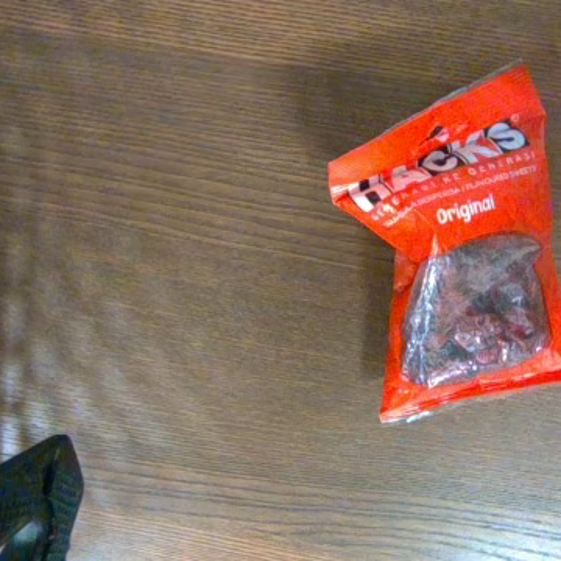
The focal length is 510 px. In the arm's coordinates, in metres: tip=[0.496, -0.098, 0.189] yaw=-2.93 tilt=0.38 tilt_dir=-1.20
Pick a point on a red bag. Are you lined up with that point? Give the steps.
Red bag: at (443, 184)
Going straight down, the gripper lands at: (350, 312)
Offset right in the image ≈ 0.041 m
Offset up in the image ≈ 0.067 m
Image right, in the arm's axes = (cos(yaw), sin(yaw)) = (cos(-2.93), sin(-2.93)) = (-0.978, -0.210)
Image up, in the arm's axes = (-sin(yaw), cos(yaw)) = (0.210, -0.978)
Move = offset right × image right + offset up × image up = 0.041 × (-0.978, -0.210) + 0.067 × (0.210, -0.978) = (-0.026, -0.074) m
Goal = tip + move = (0.496, -0.098) + (-0.026, -0.074) = (0.470, -0.172) m
Length of the move = √((-0.026)² + (-0.074)²) = 0.078 m
Lined up (within 0.02 m)? 0.078 ≥ 0.02, so no
